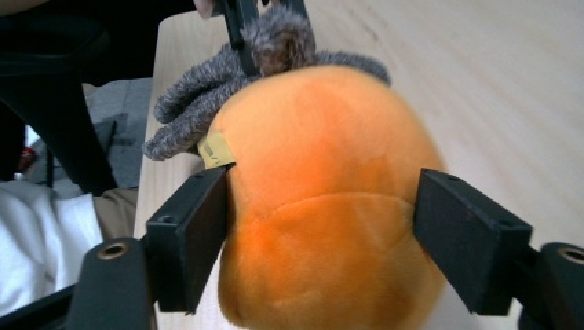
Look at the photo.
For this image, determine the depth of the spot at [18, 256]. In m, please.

0.24 meters

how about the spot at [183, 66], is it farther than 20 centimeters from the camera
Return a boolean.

true

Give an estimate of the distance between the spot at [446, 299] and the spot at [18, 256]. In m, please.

0.32 meters

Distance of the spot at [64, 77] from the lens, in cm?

34 centimeters

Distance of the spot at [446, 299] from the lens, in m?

0.16 meters

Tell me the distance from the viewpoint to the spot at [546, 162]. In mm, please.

213 millimeters

